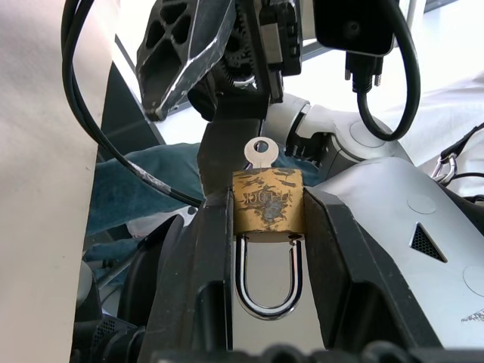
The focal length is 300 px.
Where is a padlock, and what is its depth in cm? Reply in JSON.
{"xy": [268, 202], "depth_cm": 9.1}
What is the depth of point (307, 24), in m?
0.156
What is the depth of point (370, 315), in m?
0.061
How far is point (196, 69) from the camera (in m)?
0.080
